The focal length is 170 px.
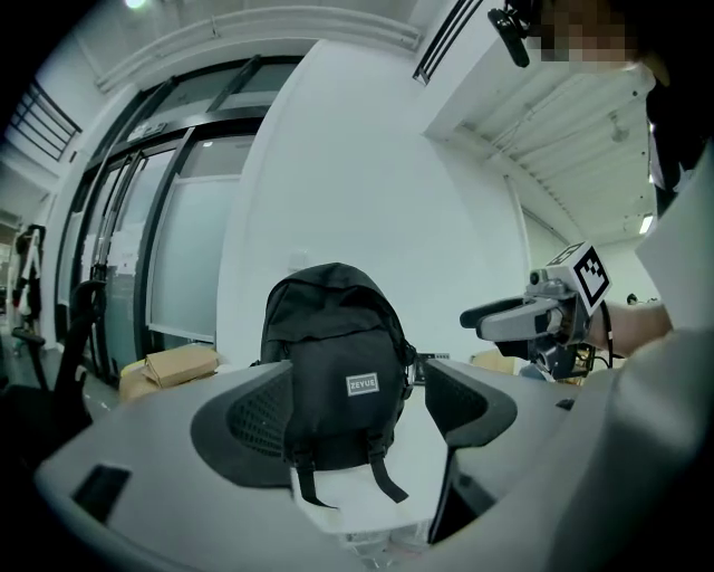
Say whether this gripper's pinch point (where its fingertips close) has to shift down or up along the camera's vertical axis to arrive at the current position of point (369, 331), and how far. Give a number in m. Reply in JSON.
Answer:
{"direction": "down", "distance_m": 0.032}

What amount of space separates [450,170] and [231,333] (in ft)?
5.815

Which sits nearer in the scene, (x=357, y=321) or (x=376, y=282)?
(x=357, y=321)

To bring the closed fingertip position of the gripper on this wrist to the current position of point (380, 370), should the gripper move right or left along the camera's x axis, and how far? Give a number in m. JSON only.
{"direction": "right", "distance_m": 0.031}

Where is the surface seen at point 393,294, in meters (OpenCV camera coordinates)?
(0.186, 0.049, 0.878)

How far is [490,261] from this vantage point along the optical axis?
1095mm

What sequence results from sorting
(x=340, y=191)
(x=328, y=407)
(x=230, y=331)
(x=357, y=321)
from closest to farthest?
(x=328, y=407)
(x=357, y=321)
(x=230, y=331)
(x=340, y=191)

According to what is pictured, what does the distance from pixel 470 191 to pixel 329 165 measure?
3.617 feet

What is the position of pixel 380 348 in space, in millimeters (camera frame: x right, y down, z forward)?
(41, 112, 289)

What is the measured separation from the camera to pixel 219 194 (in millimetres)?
985

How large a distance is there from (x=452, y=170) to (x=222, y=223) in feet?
5.859

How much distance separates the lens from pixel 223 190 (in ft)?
3.258

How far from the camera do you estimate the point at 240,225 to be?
700 millimetres

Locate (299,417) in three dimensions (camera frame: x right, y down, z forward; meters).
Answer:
(-0.090, 0.204, 0.213)

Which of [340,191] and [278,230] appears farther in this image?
[340,191]

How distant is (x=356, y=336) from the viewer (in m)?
0.296

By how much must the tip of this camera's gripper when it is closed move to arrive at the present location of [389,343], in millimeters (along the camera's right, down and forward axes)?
(50, 53, 185)

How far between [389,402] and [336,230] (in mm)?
777

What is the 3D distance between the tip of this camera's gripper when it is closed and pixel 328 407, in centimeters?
18.9

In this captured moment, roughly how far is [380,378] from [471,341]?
3.426 ft

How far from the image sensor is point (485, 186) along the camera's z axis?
46.71 inches

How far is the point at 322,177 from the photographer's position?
2.753ft

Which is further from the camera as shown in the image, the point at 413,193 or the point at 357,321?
the point at 413,193

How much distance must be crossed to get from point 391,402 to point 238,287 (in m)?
0.776

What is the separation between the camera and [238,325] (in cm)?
67.4

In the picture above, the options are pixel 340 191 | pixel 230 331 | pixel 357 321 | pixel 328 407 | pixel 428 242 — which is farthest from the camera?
pixel 428 242

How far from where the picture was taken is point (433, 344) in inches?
35.74
